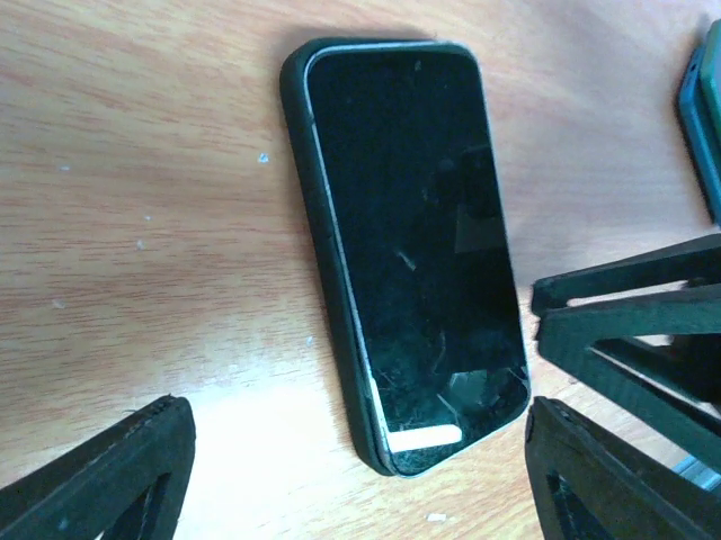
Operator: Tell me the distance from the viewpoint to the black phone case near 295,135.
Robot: 5.3in from the camera.
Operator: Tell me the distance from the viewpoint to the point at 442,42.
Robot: 6.4in from the camera.
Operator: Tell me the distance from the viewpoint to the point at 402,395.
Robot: 6.1in from the camera.
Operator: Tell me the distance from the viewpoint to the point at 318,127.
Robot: 5.2in from the camera.
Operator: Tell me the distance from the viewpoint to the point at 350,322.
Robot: 5.6in from the camera.
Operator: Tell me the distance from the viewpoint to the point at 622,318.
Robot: 5.1in from the camera.
